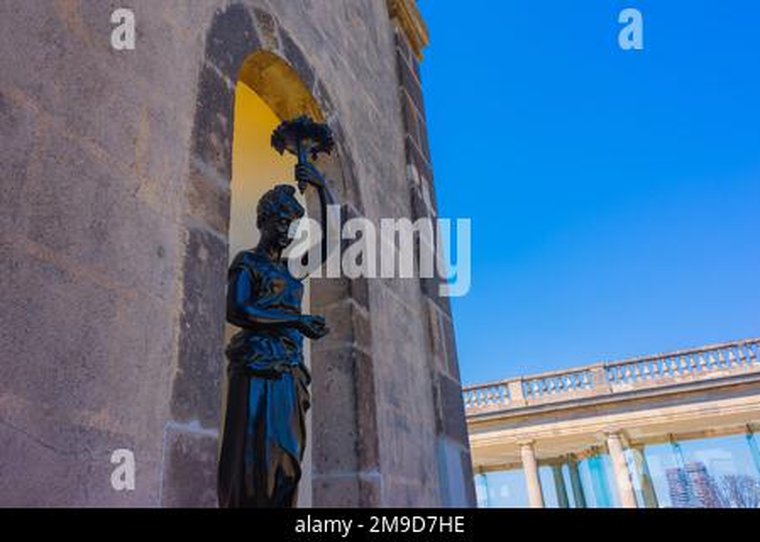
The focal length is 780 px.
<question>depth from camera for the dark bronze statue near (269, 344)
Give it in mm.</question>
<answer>3197 mm.</answer>
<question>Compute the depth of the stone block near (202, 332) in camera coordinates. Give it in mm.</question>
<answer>3175 mm.</answer>
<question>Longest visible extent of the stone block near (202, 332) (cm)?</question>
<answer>76.5 cm.</answer>
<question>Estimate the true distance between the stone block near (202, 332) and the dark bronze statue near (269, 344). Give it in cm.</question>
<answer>27.8 cm.</answer>
